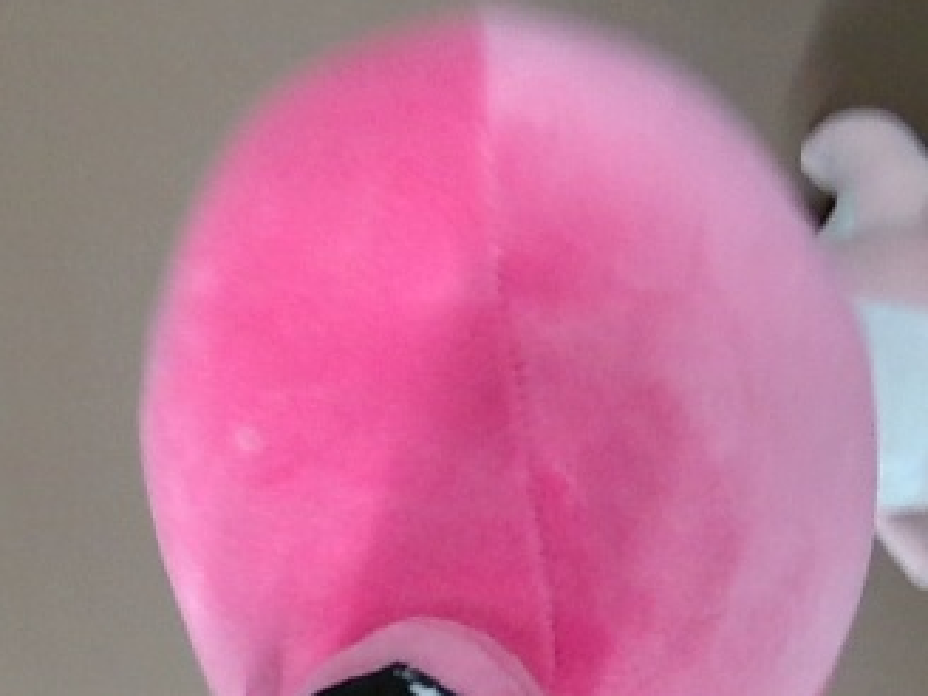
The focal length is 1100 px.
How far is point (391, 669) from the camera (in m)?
0.160
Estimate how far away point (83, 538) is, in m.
0.726
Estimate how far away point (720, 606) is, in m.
0.189
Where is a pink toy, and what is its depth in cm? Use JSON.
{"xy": [510, 425], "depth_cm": 17.8}
